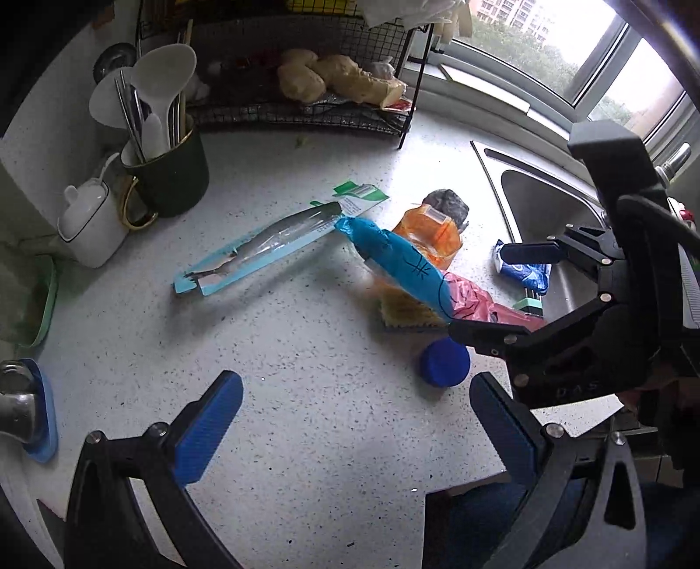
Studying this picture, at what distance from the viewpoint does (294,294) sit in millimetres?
232

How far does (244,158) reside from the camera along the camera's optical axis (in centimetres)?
27.6

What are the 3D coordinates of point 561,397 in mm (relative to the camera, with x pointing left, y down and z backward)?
(-108, 54, -101)

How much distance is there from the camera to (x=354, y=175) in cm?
29.6

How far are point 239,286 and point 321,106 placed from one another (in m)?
0.234

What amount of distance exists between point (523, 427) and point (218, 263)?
24.5 centimetres

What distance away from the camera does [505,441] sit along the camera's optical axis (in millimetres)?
74

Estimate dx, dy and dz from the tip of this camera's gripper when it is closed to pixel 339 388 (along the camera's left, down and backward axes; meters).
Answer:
(0.011, 0.043, -0.081)

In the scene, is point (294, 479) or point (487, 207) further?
point (487, 207)

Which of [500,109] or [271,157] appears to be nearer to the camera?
[271,157]

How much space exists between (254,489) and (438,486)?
163 millimetres

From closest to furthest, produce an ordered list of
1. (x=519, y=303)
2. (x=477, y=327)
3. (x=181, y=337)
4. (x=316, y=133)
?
(x=477, y=327), (x=181, y=337), (x=519, y=303), (x=316, y=133)

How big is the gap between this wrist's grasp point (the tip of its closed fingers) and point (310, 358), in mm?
94

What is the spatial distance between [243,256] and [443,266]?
179 mm

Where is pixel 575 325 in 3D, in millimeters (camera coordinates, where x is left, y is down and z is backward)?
(-118, 17, -105)

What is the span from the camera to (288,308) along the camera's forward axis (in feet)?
0.744

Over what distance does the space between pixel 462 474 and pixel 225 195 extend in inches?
14.76

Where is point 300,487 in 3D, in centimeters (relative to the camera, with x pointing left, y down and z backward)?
(4.3, 15.9, -17.4)

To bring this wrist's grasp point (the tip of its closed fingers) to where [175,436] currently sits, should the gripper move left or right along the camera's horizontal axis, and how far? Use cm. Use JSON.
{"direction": "left", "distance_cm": 5.7}

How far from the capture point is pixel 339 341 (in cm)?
22.5

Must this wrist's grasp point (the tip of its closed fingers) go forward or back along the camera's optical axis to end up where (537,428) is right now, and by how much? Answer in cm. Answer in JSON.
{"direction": "back", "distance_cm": 6.5}

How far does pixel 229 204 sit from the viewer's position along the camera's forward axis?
251mm

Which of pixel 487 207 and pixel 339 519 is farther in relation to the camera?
pixel 487 207

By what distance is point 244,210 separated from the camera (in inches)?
9.94

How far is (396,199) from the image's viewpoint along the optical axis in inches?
11.59

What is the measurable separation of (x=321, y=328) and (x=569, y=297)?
0.674m

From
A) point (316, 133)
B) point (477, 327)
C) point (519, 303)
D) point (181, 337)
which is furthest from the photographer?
point (316, 133)
